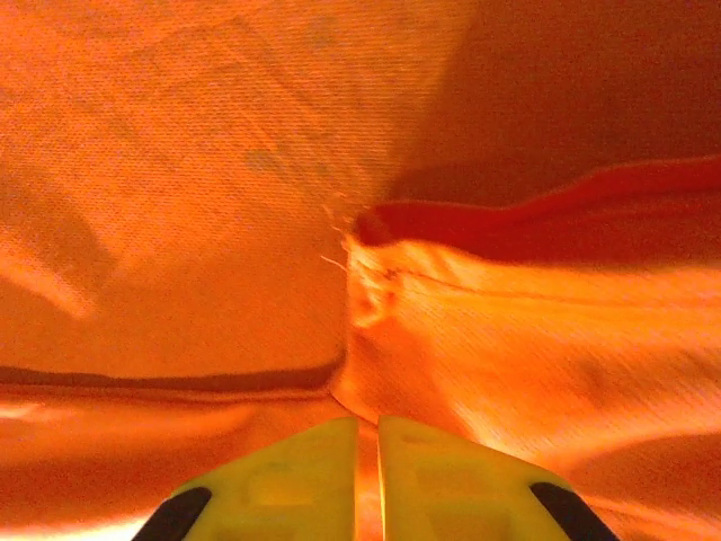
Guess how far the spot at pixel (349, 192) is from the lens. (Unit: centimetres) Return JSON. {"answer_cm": 12.8}
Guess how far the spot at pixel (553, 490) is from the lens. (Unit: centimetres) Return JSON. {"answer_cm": 6.1}
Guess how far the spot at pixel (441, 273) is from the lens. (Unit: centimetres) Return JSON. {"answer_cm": 11.2}
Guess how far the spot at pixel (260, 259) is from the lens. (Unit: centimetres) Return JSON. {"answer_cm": 14.1}
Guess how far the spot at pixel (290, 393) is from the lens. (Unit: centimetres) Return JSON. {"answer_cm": 14.7}
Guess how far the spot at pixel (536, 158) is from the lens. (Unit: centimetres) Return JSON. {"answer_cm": 11.3}
